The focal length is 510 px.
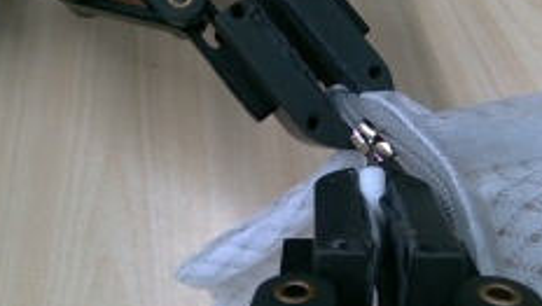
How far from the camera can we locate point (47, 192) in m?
0.195

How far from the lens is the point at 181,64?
0.210 m

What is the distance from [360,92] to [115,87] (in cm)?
14.4

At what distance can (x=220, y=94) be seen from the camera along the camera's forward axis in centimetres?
19.6

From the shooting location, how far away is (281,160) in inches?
6.85

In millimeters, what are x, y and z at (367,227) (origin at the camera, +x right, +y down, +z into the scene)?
(15, 12, 78)

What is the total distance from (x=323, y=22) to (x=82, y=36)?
15.9 cm

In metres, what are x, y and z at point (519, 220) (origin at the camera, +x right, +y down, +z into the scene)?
(0.067, 0.018, 0.131)

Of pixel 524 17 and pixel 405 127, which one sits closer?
pixel 405 127

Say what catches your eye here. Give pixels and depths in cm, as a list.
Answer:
- small metal slider (372, 143): 9.6 cm

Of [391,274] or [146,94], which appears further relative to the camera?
[146,94]

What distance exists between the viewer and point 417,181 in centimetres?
8.9

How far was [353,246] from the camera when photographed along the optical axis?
0.072 metres

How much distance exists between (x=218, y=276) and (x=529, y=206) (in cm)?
8.9

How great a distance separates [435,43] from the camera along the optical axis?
18.0cm

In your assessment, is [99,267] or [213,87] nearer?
[99,267]

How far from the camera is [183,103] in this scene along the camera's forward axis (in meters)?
0.199

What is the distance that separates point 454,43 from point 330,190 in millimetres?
114
